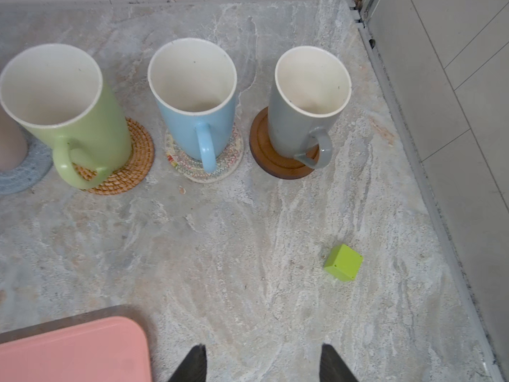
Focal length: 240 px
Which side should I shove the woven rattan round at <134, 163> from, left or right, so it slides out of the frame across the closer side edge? right
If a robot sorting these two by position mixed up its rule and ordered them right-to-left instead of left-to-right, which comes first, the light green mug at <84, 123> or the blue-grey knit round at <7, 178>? the light green mug
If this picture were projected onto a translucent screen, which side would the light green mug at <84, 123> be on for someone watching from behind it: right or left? right
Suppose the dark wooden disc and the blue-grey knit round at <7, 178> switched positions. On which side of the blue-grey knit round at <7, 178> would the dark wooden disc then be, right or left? left
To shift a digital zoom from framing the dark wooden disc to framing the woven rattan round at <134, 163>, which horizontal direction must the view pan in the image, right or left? left
